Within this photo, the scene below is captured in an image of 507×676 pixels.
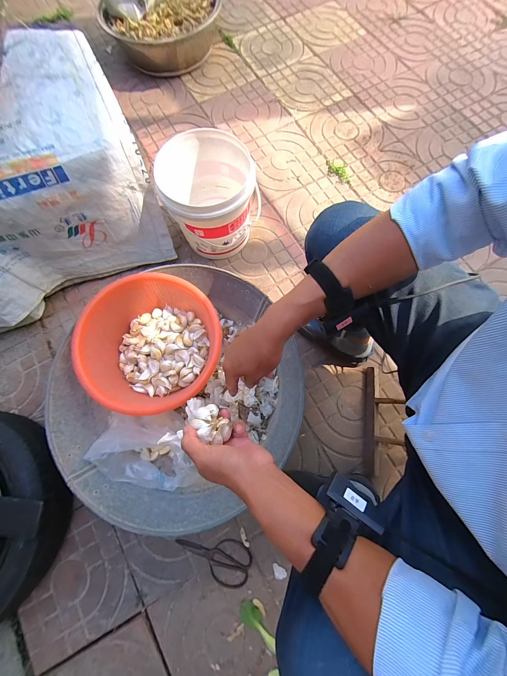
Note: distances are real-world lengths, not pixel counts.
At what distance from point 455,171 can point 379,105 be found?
1172 millimetres

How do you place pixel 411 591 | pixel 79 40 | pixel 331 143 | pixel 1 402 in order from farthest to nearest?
1. pixel 331 143
2. pixel 1 402
3. pixel 79 40
4. pixel 411 591

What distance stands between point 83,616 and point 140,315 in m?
0.777

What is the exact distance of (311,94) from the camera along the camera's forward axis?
108.2 cm

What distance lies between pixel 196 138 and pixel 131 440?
0.807 metres

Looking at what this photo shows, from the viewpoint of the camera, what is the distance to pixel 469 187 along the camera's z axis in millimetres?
239

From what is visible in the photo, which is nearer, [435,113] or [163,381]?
[163,381]

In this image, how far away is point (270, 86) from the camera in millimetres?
1103

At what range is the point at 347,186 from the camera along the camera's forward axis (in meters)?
0.968

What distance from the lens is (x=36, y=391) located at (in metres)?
0.794

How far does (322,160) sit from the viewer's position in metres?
0.991

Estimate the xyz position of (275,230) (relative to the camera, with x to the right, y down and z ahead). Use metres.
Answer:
(0.080, -0.386, 0.919)

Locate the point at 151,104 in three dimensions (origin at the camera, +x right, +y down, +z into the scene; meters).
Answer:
(-0.428, -0.981, 1.078)

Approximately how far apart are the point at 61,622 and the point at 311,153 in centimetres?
164.9

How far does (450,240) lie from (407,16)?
173.5 centimetres

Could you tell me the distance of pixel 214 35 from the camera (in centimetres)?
114.0

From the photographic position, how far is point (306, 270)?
35.7 centimetres

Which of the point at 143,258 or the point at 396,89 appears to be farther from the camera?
the point at 396,89

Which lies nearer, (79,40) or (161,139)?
(79,40)

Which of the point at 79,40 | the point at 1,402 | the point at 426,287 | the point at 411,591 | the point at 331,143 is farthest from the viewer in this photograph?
the point at 331,143

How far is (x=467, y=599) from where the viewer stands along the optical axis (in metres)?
0.236

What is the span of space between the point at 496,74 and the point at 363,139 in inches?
27.45

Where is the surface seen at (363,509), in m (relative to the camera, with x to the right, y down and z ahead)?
(0.121, 0.189, 0.283)
